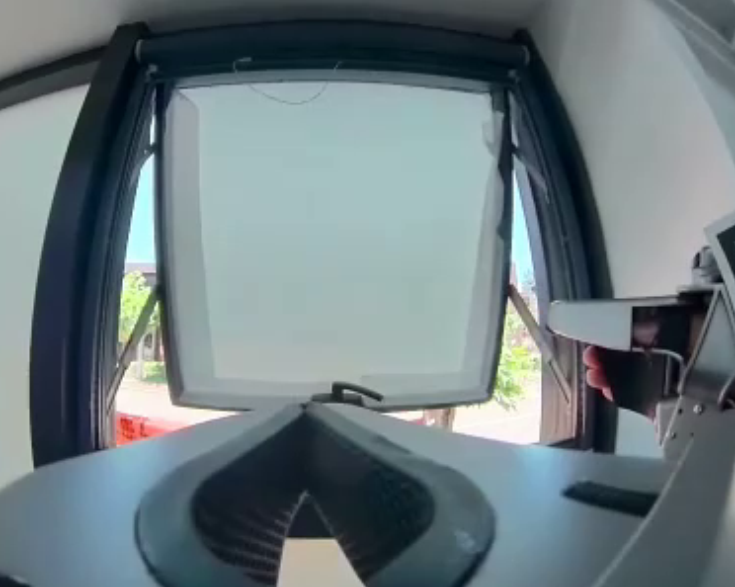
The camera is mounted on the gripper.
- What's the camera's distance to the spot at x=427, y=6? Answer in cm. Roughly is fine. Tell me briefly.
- The spot at x=427, y=6 sits 47 centimetres from the camera.
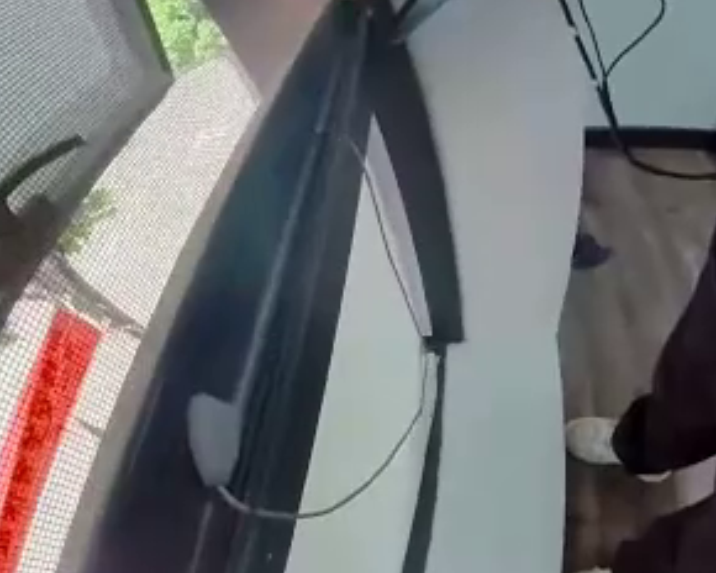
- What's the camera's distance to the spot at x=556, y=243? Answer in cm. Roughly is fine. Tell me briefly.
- The spot at x=556, y=243 sits 85 centimetres from the camera.
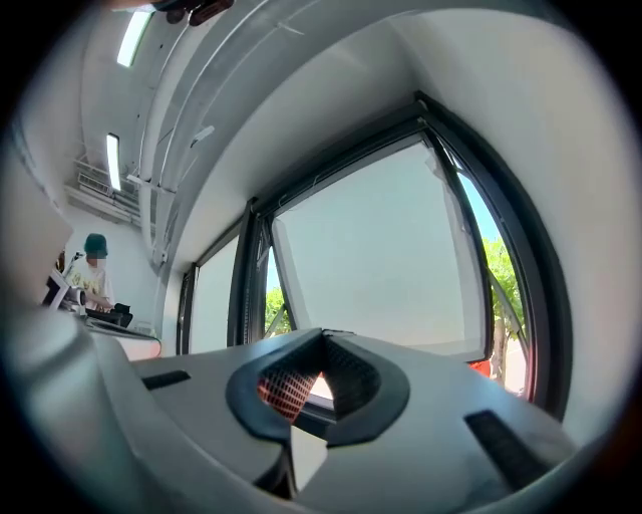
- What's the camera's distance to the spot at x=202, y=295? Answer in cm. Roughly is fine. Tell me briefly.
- The spot at x=202, y=295 sits 142 centimetres from the camera.
